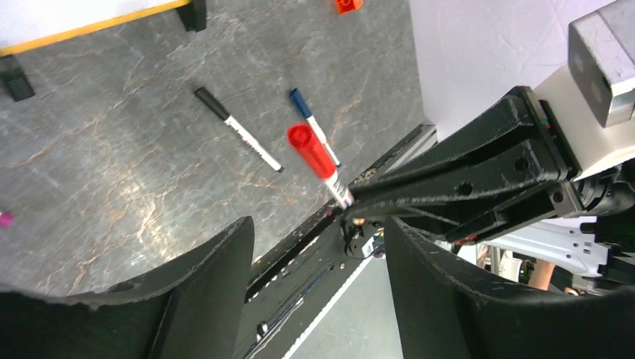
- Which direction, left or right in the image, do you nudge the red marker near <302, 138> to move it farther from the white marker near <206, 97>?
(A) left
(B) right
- B
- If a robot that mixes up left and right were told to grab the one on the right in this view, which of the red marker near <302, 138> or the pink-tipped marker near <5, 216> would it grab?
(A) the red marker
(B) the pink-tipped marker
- B
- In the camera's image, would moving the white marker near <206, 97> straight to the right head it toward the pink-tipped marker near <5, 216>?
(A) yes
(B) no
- B
